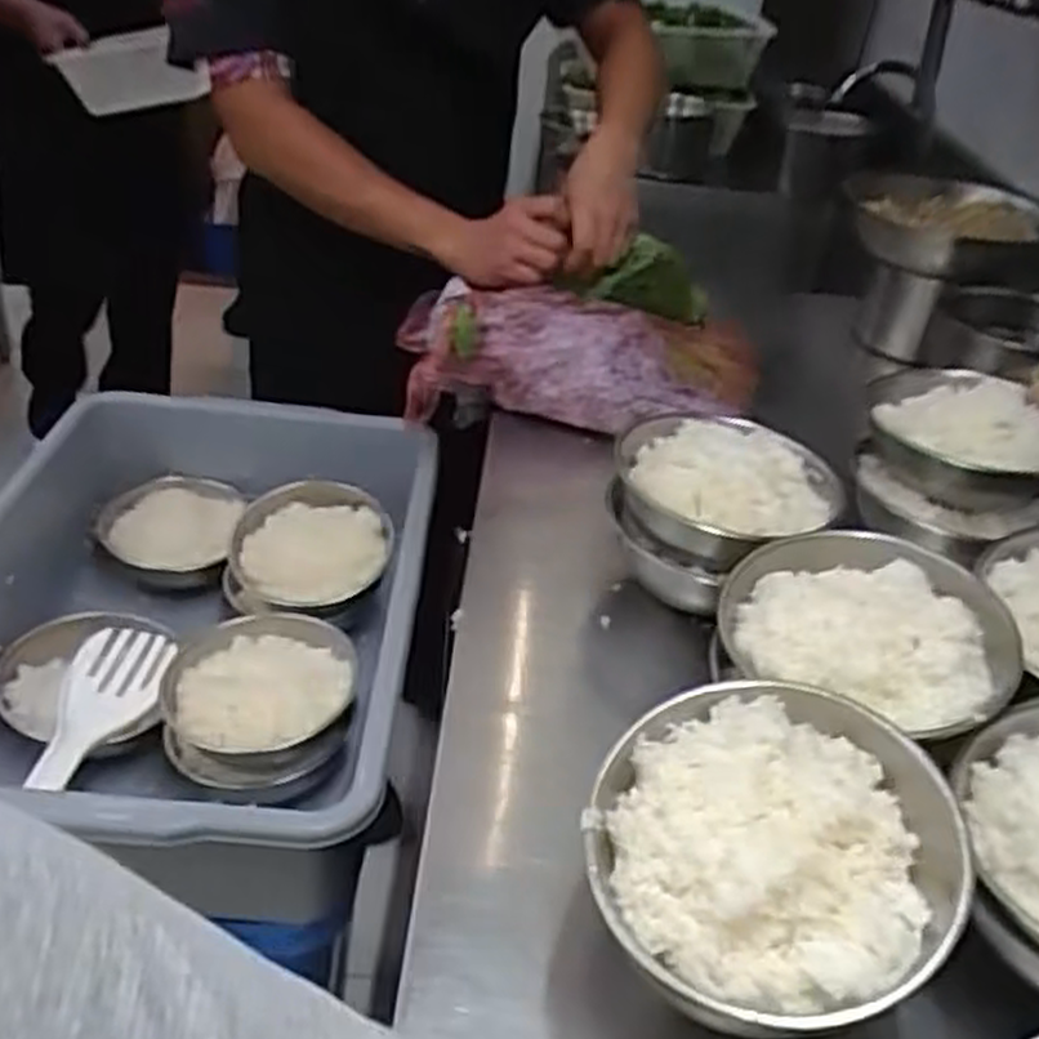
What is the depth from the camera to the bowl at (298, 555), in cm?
110.1
